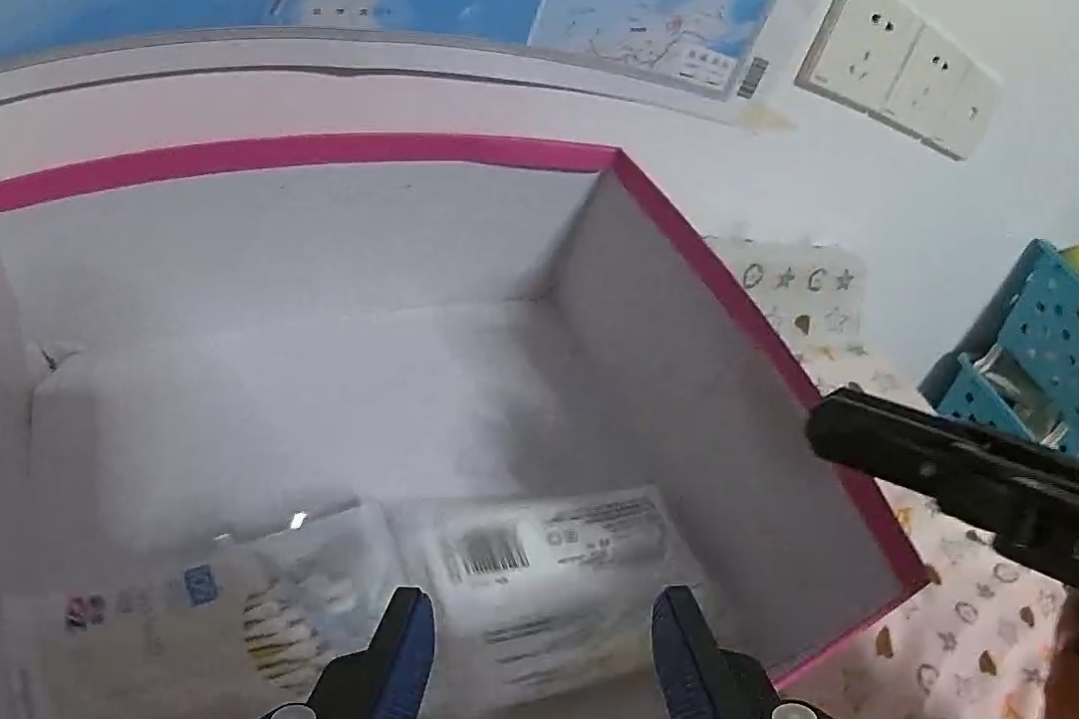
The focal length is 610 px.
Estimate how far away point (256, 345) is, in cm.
26.8
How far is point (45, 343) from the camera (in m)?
0.212
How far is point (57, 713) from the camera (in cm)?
13.8
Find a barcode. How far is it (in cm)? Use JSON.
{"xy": [490, 552], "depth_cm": 24.1}
